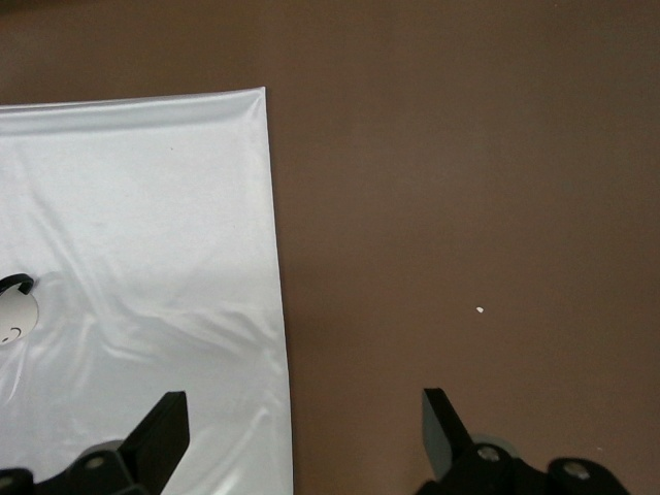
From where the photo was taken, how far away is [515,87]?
0.576 m

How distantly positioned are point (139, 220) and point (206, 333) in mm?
203

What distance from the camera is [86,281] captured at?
61.8cm

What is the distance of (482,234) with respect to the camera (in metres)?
0.597

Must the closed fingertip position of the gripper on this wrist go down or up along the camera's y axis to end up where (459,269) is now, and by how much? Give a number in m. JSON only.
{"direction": "up", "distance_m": 0.029}

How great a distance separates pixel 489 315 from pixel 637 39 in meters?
0.447

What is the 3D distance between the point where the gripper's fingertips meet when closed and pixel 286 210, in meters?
0.458

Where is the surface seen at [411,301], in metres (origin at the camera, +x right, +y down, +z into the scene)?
(0.121, 0.080, 0.609)

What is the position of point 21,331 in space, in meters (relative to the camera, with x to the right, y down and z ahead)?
(-0.474, 0.125, 0.601)

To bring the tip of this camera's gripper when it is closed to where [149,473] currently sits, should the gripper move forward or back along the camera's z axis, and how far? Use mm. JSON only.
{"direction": "back", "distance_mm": 46}

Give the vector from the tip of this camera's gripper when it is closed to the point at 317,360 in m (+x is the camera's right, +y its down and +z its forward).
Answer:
(-0.013, 0.113, 0.457)

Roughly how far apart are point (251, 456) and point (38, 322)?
39.9 cm

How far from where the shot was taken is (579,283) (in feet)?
1.964

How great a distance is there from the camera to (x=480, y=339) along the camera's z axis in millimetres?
611

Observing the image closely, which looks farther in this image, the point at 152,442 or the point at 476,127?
the point at 476,127

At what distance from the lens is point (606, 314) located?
1.974 ft

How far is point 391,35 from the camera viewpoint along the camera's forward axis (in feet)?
1.886

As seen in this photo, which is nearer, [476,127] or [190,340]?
[476,127]

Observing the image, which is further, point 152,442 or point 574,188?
point 574,188

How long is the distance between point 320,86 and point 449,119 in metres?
0.195

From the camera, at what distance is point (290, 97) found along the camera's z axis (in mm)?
587

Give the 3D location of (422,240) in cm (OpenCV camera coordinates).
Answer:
(13.5, -1.3, 60.0)

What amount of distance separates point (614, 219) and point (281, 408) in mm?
583

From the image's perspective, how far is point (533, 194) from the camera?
0.589m

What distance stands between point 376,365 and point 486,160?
0.351m
